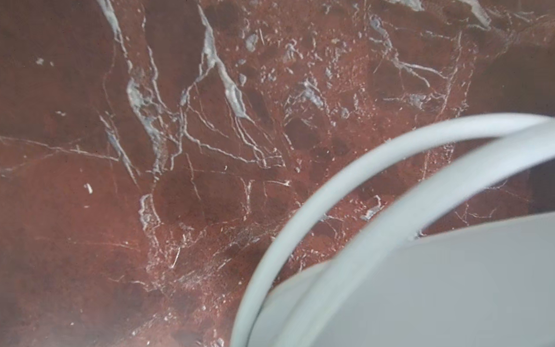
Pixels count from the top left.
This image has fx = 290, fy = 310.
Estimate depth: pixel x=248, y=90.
6.4 in

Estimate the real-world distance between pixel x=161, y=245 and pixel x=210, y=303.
1.6 in

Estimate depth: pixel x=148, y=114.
5.7 in

